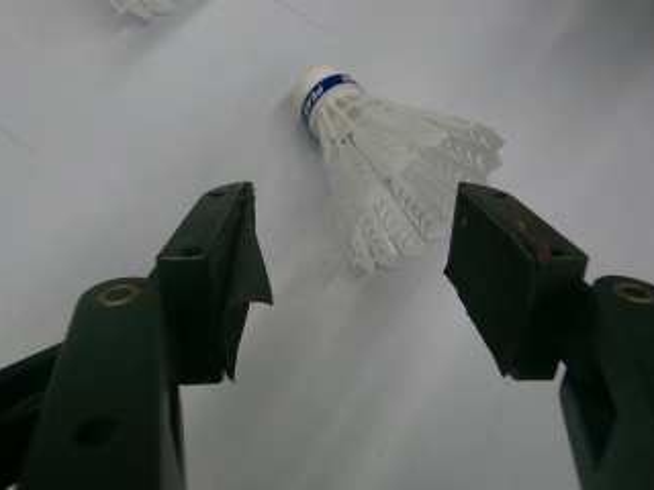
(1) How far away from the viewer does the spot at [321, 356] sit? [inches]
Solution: Roughly 6.3 in
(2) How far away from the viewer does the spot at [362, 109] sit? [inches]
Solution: Roughly 5.9 in
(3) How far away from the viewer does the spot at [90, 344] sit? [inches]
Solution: Roughly 2.5 in
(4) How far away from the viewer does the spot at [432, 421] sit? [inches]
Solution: Roughly 6.2 in
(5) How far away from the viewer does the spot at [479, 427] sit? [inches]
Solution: Roughly 6.3 in
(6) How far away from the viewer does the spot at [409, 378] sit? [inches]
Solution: Roughly 6.4 in
